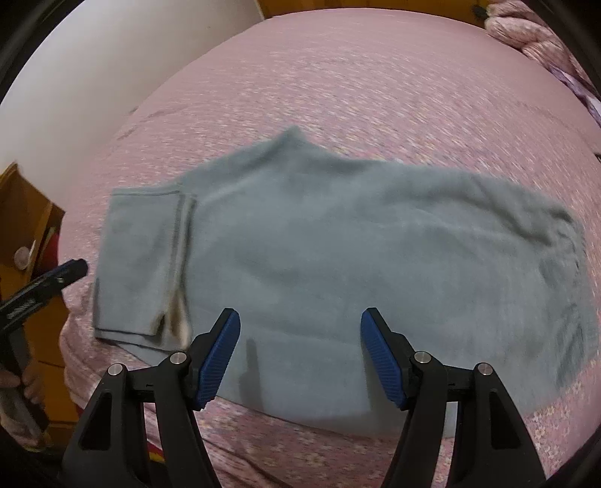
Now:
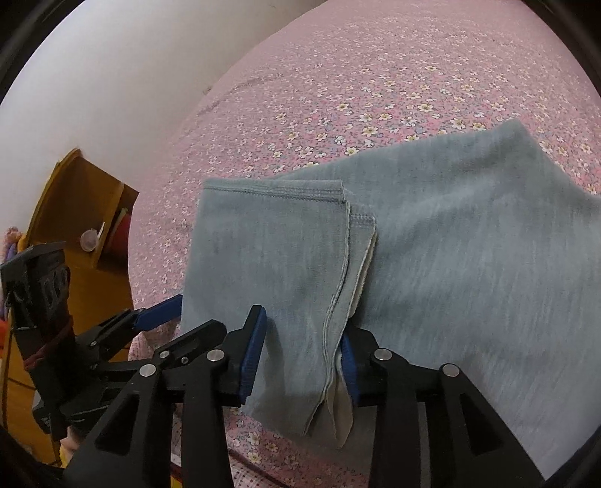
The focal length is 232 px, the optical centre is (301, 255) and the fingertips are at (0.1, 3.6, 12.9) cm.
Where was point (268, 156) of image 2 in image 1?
[152, 175]
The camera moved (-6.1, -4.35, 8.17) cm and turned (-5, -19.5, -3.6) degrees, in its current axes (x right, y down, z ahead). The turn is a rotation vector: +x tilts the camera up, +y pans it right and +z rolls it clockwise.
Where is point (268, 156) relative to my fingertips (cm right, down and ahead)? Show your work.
Same point in image 1: (152, 175)
Lens distortion: too large to triangulate
Depth: about 18.2 cm
Right of the camera: about -2.8 cm
Down from the camera: about -8.3 cm
From the fingertips = (right, down, depth) - fingertips = (-2.8, -8.3, 18.2) - (0.1, 3.6, 12.9) = (-2.9, -11.9, 5.3) cm
Between the fingers? no
